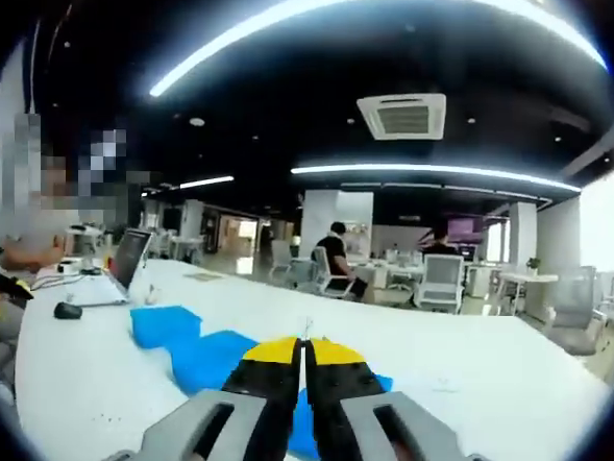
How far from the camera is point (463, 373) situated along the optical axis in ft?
1.03

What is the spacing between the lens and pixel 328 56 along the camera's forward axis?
1488 millimetres

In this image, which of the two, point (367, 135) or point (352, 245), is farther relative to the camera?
point (352, 245)

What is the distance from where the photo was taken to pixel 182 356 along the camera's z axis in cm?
30.6

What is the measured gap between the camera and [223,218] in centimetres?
479.1

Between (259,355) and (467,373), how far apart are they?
514mm

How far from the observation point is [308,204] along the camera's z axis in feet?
16.07

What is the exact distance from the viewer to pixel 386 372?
37.5cm

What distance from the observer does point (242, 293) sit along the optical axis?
3.113ft

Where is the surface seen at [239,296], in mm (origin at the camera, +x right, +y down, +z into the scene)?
(-290, 284, 889)

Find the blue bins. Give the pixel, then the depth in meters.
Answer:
[209,360], 0.353 meters

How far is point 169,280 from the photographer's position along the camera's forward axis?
3.086ft

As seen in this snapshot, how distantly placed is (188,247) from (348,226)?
364.0 cm

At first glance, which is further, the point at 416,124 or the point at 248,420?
the point at 416,124

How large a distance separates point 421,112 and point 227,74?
2038 mm

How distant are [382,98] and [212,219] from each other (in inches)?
169.23

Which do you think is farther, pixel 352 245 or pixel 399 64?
pixel 352 245

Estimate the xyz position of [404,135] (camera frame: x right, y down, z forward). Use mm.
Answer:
(1211, -1178, 2355)
